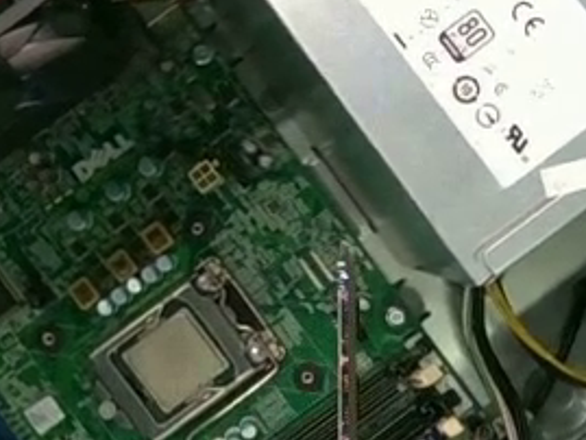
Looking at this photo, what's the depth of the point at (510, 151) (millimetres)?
210
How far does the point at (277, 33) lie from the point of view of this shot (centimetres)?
23.5
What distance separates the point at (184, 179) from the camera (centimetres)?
35.1
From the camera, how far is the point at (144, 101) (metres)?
0.352
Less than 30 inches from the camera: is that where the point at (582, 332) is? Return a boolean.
True
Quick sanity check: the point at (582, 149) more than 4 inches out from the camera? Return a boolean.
True
